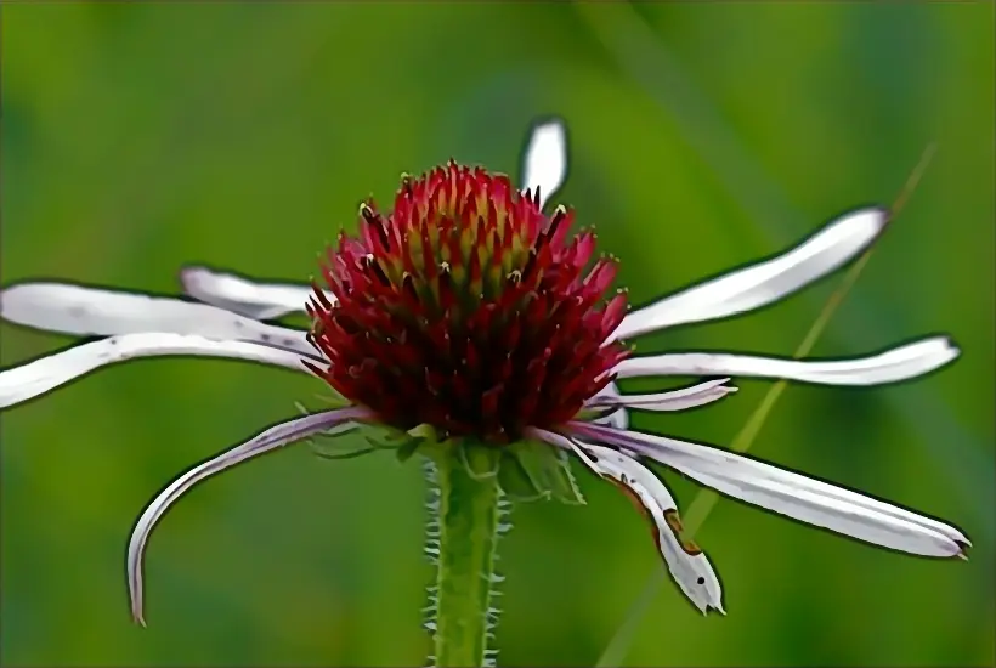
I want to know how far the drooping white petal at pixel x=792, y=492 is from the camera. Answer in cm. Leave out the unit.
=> 20.5
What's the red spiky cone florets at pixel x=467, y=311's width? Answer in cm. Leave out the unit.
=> 2.7
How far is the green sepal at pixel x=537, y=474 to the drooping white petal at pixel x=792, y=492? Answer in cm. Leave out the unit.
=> 2.3
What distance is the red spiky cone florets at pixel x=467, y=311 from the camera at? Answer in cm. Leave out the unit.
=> 22.7
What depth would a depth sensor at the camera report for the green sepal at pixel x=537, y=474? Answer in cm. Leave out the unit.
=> 21.4
